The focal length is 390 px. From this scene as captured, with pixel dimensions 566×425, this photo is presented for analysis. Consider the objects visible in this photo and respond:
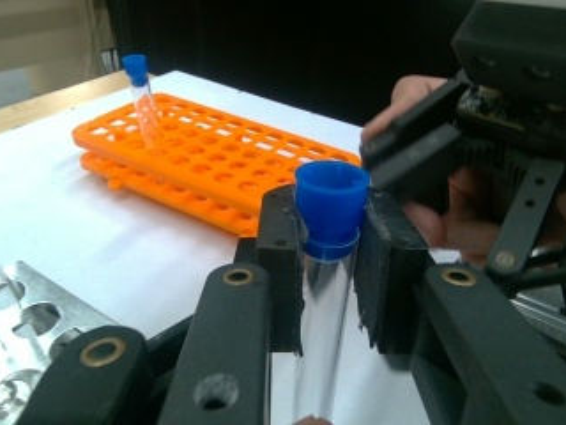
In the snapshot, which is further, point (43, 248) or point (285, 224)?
point (43, 248)

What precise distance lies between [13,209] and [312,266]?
0.33m

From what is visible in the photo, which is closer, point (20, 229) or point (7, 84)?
point (20, 229)

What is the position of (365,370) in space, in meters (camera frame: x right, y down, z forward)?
(0.052, 0.100, 0.242)

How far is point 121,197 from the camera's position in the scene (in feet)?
1.15

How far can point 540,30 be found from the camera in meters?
0.11

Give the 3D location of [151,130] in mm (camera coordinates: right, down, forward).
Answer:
(-108, -67, 314)

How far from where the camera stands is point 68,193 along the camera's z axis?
0.35 metres

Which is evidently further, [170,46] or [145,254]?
[170,46]

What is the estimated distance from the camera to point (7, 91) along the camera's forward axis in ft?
6.18

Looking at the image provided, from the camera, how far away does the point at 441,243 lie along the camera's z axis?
0.574 ft

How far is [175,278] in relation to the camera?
0.931 feet

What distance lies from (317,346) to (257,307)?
0.05 metres

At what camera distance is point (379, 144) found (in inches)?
6.54

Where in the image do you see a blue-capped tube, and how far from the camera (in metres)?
(329, 266), 0.099 metres

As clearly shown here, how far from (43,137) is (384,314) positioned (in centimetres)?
45.3

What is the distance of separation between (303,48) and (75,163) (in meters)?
0.91

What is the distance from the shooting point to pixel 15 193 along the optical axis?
340 millimetres
